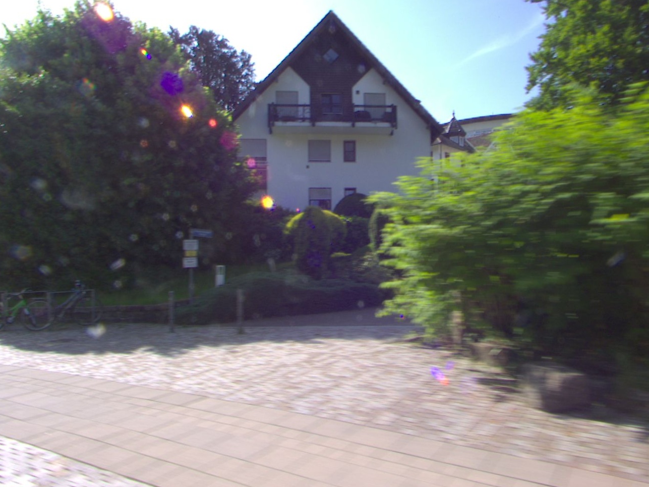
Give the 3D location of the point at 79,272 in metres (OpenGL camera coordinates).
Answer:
(-7.32, -0.84, -15.15)

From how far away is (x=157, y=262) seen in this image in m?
18.9

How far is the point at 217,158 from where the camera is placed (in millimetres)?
17826

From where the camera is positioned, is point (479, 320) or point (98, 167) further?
point (98, 167)

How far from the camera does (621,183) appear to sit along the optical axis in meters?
5.23

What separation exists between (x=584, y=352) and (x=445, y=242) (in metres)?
2.20

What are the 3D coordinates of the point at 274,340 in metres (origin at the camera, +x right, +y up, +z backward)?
(-0.89, -1.66, -8.74)

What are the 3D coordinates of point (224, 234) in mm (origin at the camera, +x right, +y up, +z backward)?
(-3864, 321, -19298)

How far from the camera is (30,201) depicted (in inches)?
570

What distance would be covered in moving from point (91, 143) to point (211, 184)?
3874 millimetres

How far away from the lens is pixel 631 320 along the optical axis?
19.5 feet

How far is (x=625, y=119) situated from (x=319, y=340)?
5407mm

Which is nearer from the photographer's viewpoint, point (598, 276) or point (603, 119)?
point (603, 119)

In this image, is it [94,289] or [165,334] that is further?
[94,289]

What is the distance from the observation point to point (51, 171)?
14.2 metres

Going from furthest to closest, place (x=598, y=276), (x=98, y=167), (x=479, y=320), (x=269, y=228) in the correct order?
(x=269, y=228), (x=98, y=167), (x=479, y=320), (x=598, y=276)

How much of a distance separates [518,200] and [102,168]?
1352cm

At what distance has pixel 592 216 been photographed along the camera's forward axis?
4.99 metres

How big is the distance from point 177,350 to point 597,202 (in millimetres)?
6525

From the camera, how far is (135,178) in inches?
610

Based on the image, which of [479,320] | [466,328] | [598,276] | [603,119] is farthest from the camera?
[466,328]

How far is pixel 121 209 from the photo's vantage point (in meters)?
15.7

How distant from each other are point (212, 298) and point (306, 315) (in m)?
2.34
